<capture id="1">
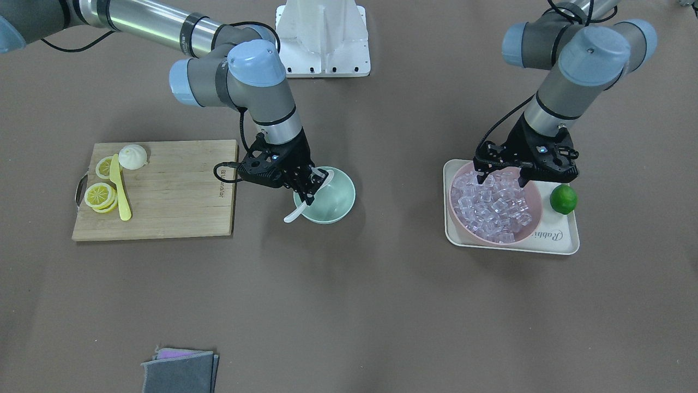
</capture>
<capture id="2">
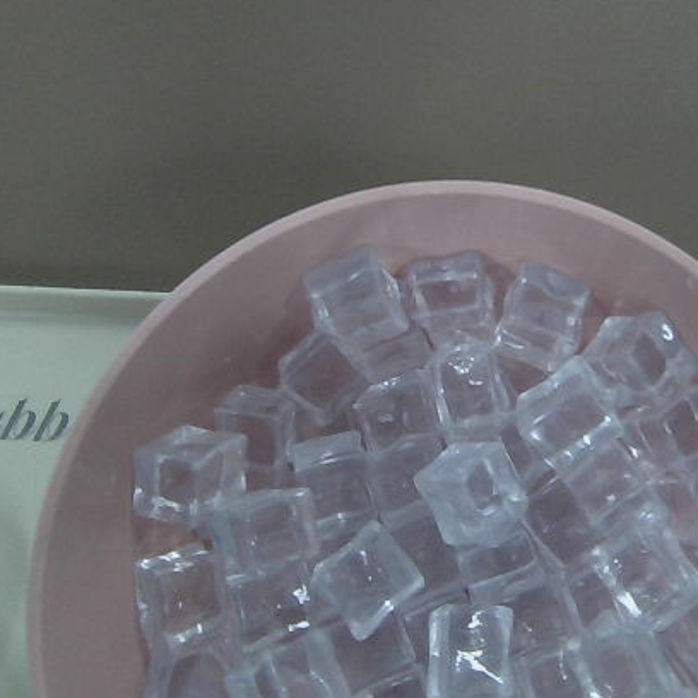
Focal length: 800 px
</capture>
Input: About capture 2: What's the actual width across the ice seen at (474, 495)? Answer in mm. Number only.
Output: 27
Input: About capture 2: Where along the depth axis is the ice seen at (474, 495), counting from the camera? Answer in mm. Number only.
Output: 226
